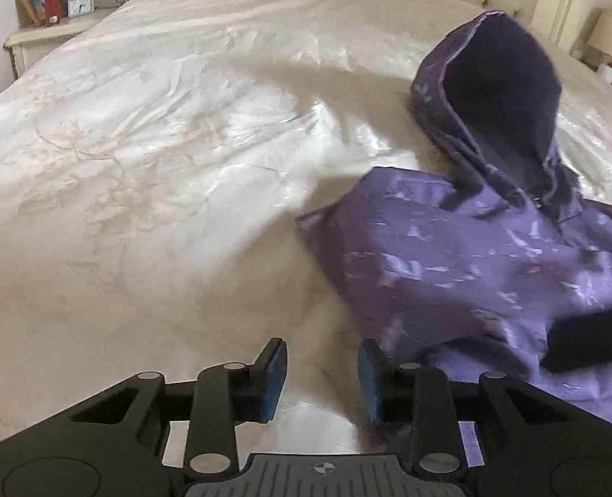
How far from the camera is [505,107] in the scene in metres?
0.41

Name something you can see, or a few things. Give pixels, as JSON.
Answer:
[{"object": "purple jacket", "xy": [474, 277]}]

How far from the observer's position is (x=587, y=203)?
0.35 metres

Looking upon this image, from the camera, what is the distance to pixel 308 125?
37.2cm

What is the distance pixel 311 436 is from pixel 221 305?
3.49 inches

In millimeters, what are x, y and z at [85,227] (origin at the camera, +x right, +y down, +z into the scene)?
(-152, -16, 239)

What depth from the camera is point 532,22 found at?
1248mm

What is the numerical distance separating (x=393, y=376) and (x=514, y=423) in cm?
3.9

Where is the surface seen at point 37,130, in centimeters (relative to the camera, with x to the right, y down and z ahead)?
(-27.6, -12.2, 31.7)

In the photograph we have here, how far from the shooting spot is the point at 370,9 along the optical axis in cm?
84.1

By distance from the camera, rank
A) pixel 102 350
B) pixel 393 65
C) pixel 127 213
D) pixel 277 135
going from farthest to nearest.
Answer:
1. pixel 393 65
2. pixel 277 135
3. pixel 127 213
4. pixel 102 350

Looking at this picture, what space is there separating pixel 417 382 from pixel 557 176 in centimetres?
36.9

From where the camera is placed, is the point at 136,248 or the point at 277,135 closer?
the point at 136,248

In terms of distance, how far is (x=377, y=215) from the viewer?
24.0 centimetres

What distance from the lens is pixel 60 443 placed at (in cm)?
5.9

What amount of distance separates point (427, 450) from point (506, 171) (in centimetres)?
37.7

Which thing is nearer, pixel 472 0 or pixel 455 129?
pixel 455 129

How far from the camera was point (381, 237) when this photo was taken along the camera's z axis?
0.739 feet
